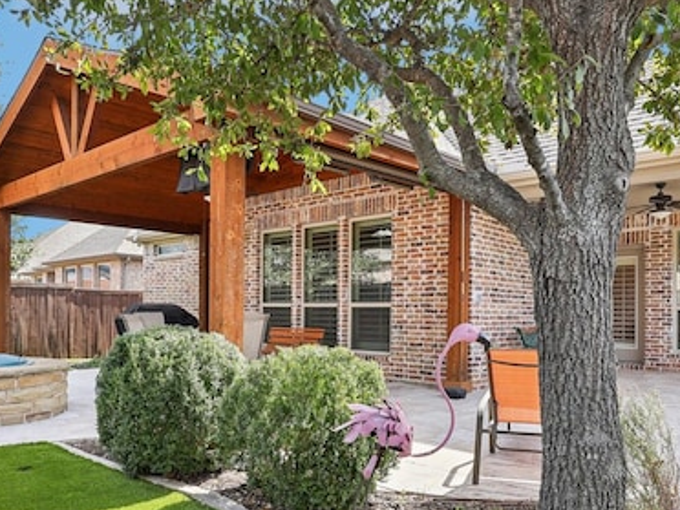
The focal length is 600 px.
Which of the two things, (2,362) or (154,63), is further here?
(2,362)

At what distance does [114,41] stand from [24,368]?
13.2 feet

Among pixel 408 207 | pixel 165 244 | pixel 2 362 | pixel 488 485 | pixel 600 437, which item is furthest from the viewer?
pixel 165 244

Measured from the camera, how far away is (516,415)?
14.4ft

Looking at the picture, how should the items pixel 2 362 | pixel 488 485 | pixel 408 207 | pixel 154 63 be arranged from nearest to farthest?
pixel 154 63
pixel 488 485
pixel 2 362
pixel 408 207

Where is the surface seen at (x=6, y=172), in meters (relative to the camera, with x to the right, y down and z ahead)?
(-5.16, -1.27, 9.09)

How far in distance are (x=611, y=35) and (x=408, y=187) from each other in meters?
6.35

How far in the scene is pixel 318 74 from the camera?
3516mm

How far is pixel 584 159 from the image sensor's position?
80.9 inches

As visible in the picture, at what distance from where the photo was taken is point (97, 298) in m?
15.7

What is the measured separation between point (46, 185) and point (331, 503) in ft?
21.2

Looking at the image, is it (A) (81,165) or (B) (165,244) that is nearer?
(A) (81,165)

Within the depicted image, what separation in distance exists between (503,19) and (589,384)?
5.57 ft

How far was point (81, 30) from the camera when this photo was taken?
3.36 metres

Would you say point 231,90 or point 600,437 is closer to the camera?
point 600,437

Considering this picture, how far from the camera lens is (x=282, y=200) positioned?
10894 millimetres

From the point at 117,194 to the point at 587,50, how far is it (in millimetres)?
8533

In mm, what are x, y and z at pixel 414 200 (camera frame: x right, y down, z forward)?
(1075, -803, 8927)

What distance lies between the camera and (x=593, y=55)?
6.75 feet

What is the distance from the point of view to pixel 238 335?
511cm

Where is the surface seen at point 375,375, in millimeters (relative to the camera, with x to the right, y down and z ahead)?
(205, 712, 3558)

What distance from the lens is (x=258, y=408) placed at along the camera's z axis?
11.3ft

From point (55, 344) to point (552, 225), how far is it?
49.6 feet
